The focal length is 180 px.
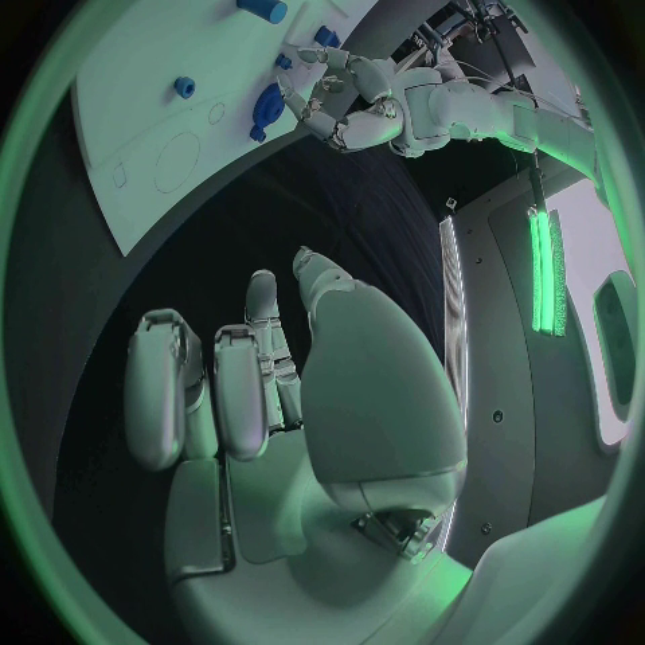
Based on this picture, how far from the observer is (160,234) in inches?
7.34
